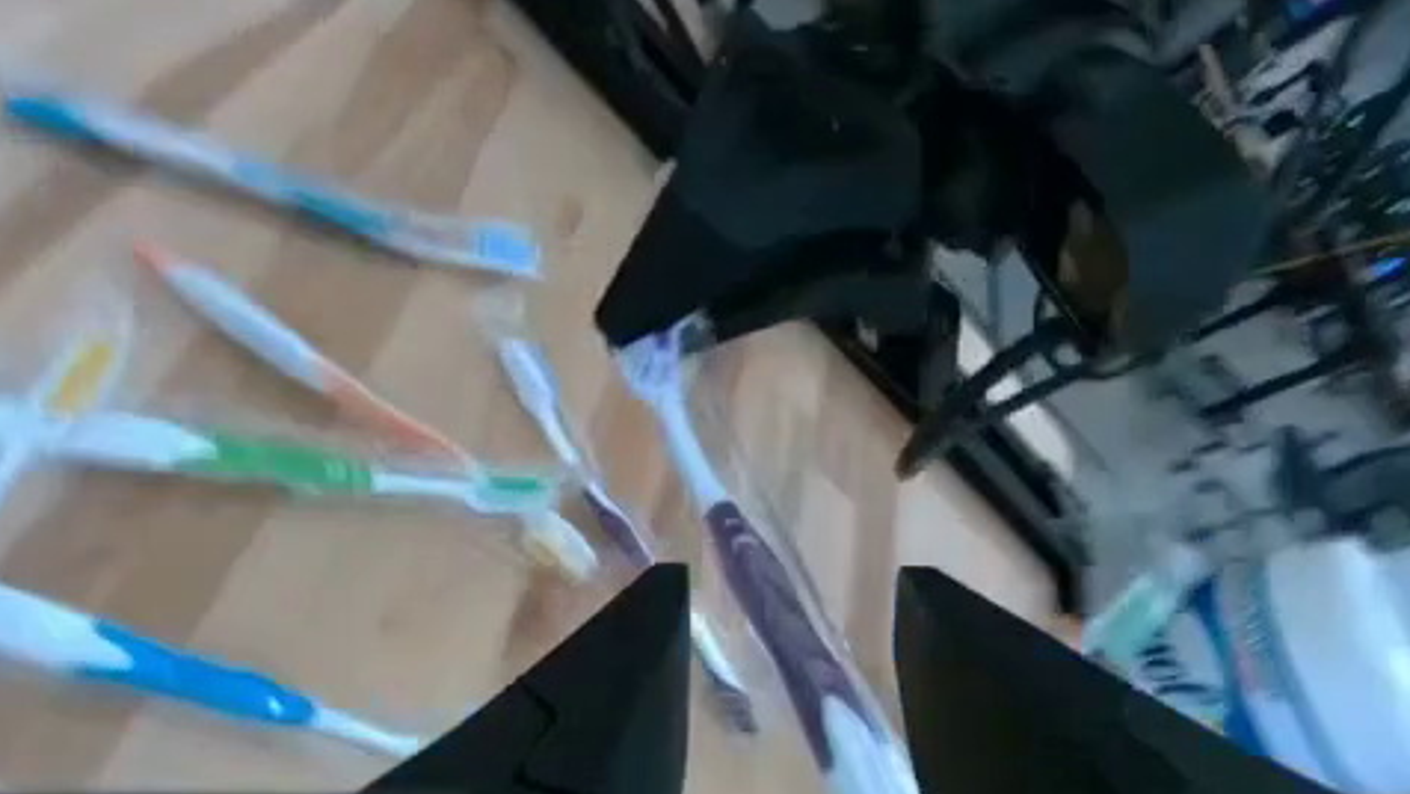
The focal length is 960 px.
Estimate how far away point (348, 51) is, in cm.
38.3
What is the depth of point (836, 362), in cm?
58.5
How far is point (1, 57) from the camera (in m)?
0.277
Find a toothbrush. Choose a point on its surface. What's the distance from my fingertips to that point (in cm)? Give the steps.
Where the fingertips would meet: at (793, 601), depth ≈ 10.9 cm
Toothbrush: at (454, 241), depth ≈ 38.0 cm
Forward = object depth − fingertip depth = 38.0 − 10.9 = 27.1 cm
Right of the fingertips ≈ -10.8 cm
Down from the fingertips ≈ -9.6 cm
Straight-line distance = √(forward² + right² + down²) = √(27.1² + (-10.8)² + (-9.6)²) = 30.7 cm
